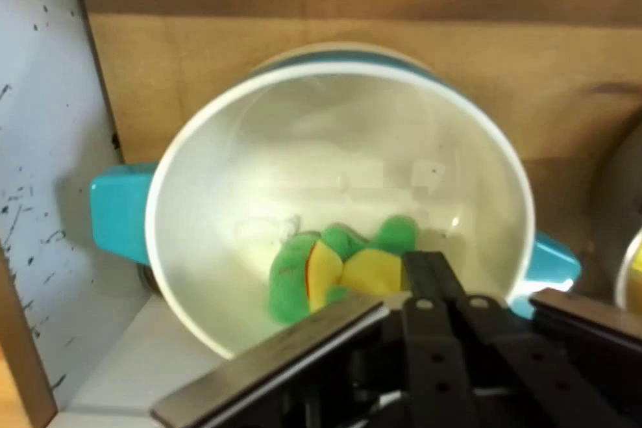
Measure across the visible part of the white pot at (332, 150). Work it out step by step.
True span ≈ 15.0 cm
Opposite edges: (95, 235), (516, 154)
Span in pixels = sqrt((516 - 95)^2 + (235 - 154)^2) = 429 px
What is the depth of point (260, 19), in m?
0.176
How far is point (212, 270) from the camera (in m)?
0.181
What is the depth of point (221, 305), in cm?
17.9
